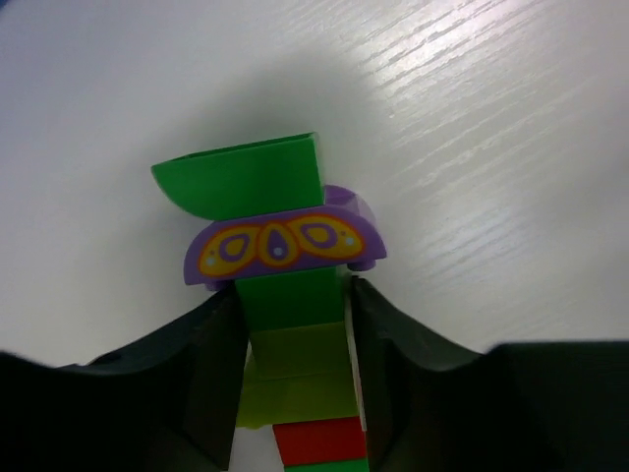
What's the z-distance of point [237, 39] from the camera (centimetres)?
Around 12.6 centimetres.
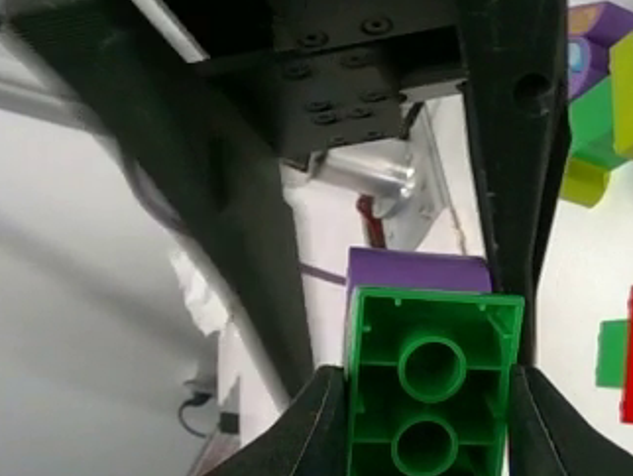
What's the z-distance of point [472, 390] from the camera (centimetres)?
Around 15.0 centimetres.
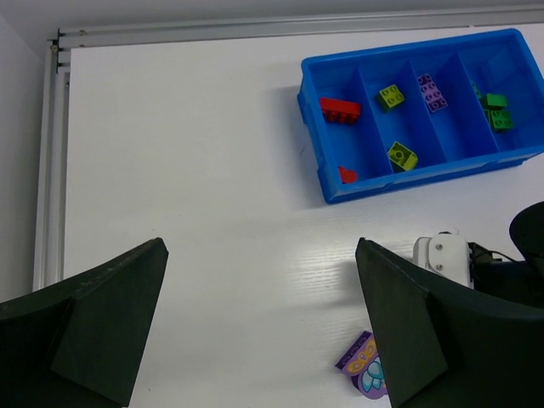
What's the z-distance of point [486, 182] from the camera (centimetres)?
Around 52.3 centimetres.
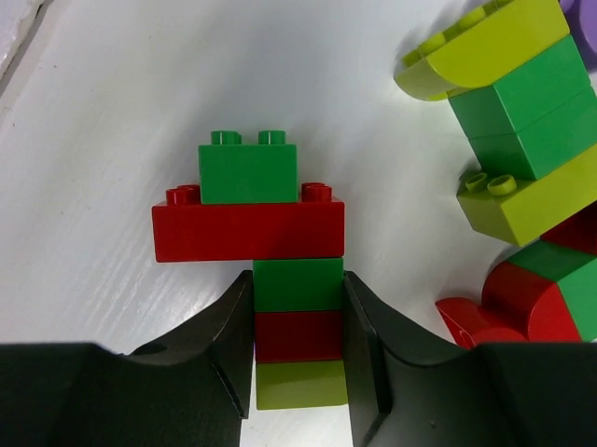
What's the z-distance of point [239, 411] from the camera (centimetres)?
Around 7.6 centimetres.
